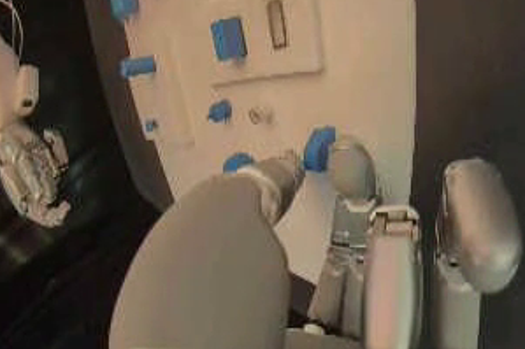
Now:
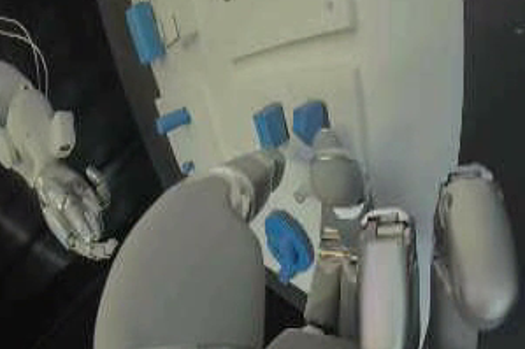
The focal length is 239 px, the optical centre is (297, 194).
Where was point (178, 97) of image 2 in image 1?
[145, 45]
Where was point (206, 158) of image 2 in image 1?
[169, 108]
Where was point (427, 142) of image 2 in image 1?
[384, 21]
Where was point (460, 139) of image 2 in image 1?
[418, 10]
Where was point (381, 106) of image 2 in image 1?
out of view
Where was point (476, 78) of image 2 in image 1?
out of view
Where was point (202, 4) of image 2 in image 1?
out of view
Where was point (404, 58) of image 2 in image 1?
out of view
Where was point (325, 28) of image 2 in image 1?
out of view
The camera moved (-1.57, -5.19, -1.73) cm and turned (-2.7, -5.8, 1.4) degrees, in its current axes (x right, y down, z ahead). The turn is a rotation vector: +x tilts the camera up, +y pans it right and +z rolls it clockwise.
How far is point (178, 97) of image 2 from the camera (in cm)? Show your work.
Match in image 1: (145, 45)
Lens distortion: too large to triangulate
Estimated depth ≈ 26.5 cm
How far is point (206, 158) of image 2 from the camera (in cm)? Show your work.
Match in image 1: (169, 108)
Lens distortion: too large to triangulate
Estimated depth ≈ 27.7 cm
